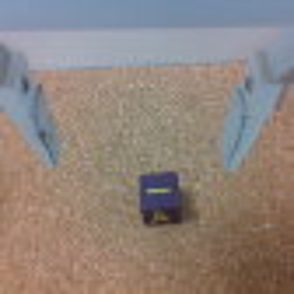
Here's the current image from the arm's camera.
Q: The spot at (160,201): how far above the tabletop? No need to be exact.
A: 35 millimeters.
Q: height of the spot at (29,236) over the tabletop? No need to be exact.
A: 0 millimeters.
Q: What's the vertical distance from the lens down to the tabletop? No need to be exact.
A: 317 millimeters.
